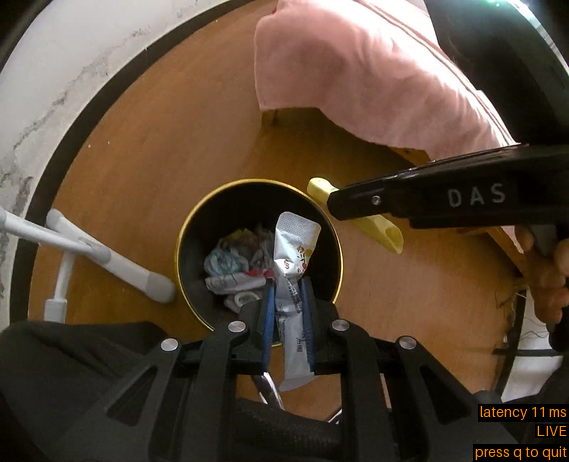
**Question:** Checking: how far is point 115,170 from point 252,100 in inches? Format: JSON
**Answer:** {"answer_in": 19.7}

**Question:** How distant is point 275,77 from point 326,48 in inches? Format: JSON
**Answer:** {"answer_in": 5.3}

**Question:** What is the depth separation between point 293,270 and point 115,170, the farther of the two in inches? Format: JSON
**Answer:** {"answer_in": 15.0}

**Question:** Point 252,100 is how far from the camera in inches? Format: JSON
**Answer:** {"answer_in": 25.1}

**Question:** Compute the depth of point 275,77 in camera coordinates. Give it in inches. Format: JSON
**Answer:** {"answer_in": 14.9}

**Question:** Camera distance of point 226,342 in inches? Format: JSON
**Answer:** {"answer_in": 2.7}

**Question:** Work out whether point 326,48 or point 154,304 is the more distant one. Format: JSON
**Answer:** {"answer": "point 154,304"}

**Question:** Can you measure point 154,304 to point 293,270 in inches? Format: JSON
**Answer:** {"answer_in": 21.0}

